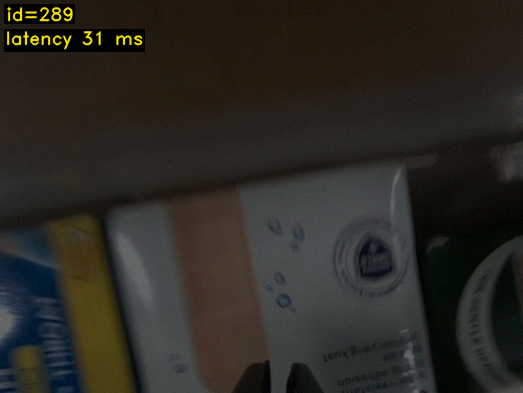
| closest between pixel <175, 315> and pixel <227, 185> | Pixel <175, 315>. |
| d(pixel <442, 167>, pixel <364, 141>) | 31 millimetres. |
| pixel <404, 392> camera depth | 126 millimetres. |
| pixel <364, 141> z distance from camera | 167 millimetres. |
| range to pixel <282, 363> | 122 millimetres. |
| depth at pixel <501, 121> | 172 millimetres. |
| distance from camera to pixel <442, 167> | 169 millimetres. |
